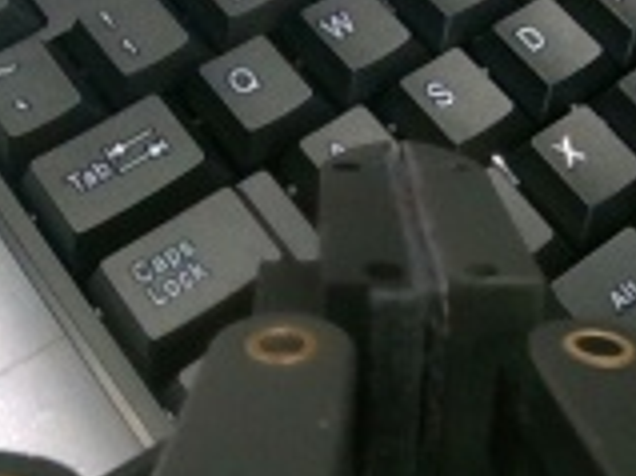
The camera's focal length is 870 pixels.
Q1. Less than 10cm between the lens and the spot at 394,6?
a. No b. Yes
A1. a.

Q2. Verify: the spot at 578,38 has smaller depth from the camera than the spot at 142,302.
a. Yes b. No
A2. b.

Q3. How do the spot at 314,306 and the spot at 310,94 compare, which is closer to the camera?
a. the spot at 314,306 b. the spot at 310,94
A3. a.

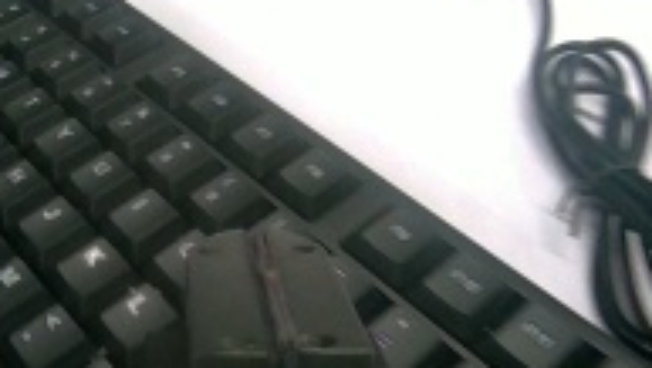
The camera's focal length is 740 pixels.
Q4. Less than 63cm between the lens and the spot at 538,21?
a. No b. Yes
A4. b.

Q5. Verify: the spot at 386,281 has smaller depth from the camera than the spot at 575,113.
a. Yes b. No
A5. a.

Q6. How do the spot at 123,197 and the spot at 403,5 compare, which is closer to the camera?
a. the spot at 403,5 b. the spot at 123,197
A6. b.

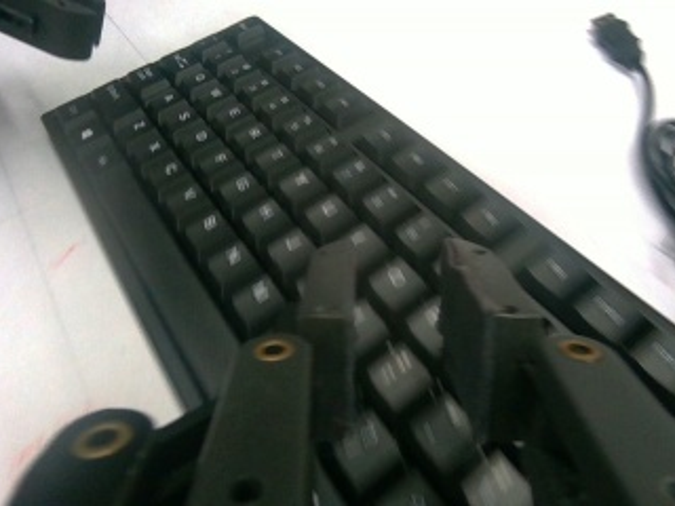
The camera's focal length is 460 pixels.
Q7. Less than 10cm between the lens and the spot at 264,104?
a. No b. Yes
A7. a.

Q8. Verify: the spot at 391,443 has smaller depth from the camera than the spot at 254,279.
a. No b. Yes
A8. b.

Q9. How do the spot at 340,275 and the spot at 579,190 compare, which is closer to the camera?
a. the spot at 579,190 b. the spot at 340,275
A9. b.

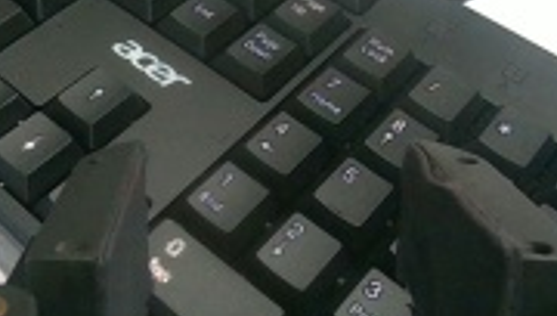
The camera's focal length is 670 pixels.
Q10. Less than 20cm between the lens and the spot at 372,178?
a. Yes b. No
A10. a.

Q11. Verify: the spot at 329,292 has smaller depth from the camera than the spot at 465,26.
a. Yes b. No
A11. a.

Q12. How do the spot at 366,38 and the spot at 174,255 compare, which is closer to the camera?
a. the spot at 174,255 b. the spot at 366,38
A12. a.

